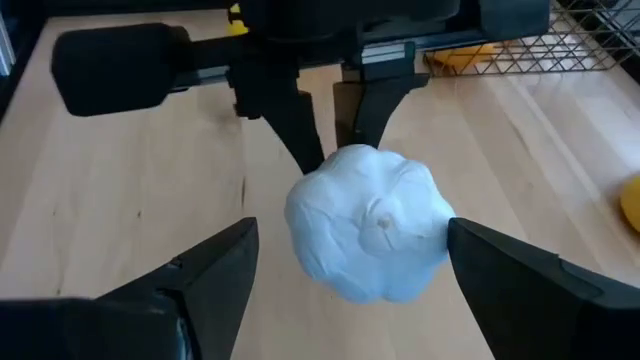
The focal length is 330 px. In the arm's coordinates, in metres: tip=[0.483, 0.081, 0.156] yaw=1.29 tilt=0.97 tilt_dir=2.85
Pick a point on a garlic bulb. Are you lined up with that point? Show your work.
Garlic bulb: at (369, 222)
Where the gripper would land if lowered vertically: (351, 234)
Offset right in the image ≈ 0.005 m
Offset up in the image ≈ 0.001 m
Image right, in the arm's axes = (cos(yaw), sin(yaw)) = (cos(1.29), sin(1.29)) = (0.277, 0.961)
Image up, in the arm's axes = (-sin(yaw), cos(yaw)) = (-0.961, 0.277)
Move = offset right * image right + offset up * image up = 0.005 * (0.277, 0.961) + 0.001 * (-0.961, 0.277) = (0.000, 0.005) m
Target = tip + move = (0.483, 0.081) + (0.000, 0.005) = (0.483, 0.086) m
Distance to move = sqrt(0.000^2 + 0.005^2) = 0.005 m
Lined up (within 0.02 m)? 0.005 < 0.02, so yes
